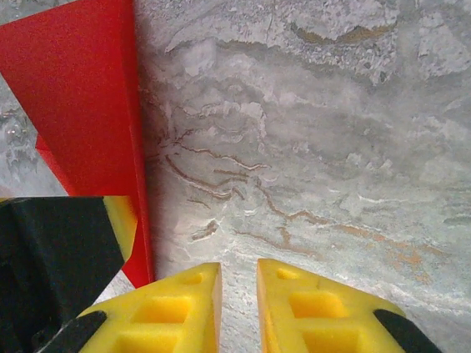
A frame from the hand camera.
> Should the end effector go left or right so it's aligned with the red paper at pixel [65, 58]?
Left.
> How far should the end effector advance along its axis to be level with the red paper at pixel [65, 58]?
Approx. 143 millimetres.
> In the tool frame, what's the up-or-down component of the offset to the red paper at pixel [65, 58] from the tool axis?
Up by 38 millimetres.
